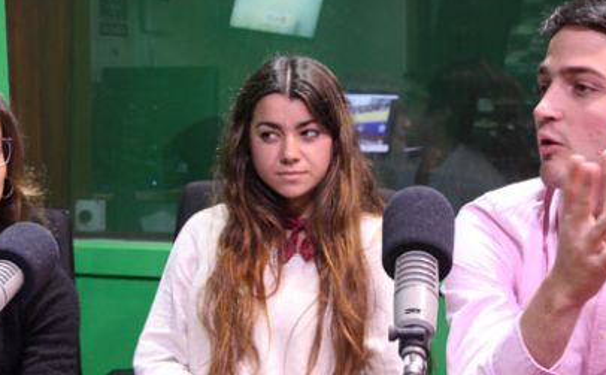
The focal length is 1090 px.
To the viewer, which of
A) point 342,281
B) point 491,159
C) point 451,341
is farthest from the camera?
point 491,159

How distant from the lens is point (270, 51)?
3.32 metres

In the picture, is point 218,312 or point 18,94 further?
point 18,94

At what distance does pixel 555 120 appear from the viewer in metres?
1.73

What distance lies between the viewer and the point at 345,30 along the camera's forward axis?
324cm

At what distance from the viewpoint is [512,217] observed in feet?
6.00

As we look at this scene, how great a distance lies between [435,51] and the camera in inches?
124

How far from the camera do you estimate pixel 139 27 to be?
342 centimetres

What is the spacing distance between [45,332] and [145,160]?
118 centimetres

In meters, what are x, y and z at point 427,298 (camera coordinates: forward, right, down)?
(1.25, 0.14, 0.13)

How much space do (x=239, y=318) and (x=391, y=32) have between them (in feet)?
3.90

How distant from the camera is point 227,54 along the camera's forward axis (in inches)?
131

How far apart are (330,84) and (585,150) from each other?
0.86m

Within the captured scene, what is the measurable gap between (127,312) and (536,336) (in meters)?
1.90

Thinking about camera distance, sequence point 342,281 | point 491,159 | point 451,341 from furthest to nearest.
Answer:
point 491,159 > point 342,281 > point 451,341

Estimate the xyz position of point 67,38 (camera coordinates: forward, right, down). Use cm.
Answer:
(346, -75, -48)

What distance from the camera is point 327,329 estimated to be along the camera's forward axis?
7.68 feet

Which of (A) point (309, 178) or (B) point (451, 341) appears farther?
(A) point (309, 178)

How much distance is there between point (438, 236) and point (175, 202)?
2168 mm

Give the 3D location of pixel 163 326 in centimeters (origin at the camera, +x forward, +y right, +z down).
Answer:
(244, -31, 31)

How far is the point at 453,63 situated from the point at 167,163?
0.94 meters

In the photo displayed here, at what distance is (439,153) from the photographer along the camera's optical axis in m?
3.17

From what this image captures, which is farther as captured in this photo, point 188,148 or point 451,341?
point 188,148
